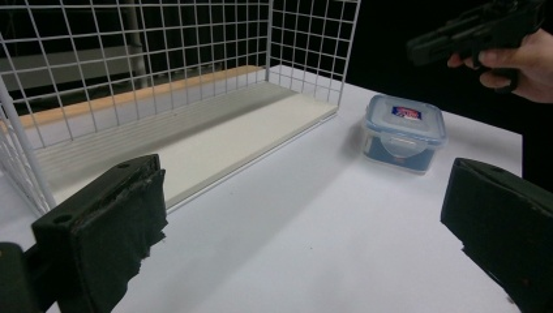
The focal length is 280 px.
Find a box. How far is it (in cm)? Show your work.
Pixel: (404, 134)
Edge pixels: (362, 121), (444, 144)
Span in pixels = √((444 − 362)² + (144 − 121)²) = 85 px
Real span ≈ 9.1 cm
Distance from the camera = focal length × real span / span in pixels = 280 × 9.1 / 85 = 30.0 cm
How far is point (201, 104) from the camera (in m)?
0.42
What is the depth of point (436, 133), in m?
0.32
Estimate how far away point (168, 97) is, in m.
0.44
